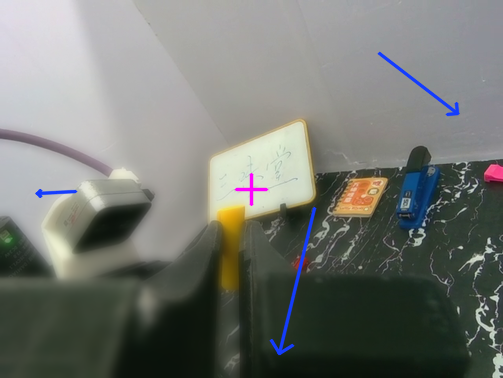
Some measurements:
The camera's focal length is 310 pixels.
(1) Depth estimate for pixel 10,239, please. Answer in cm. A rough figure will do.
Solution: Its depth is about 20 cm.
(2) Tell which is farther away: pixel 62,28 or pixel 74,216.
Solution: Looks like pixel 62,28.
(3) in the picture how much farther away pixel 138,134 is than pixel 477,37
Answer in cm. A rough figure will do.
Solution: 36 cm, approximately.
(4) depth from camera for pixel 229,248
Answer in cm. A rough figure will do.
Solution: 14 cm, roughly.
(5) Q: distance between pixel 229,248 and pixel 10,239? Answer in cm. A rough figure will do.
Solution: 16 cm or so.
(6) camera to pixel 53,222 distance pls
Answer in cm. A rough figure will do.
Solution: Around 18 cm.
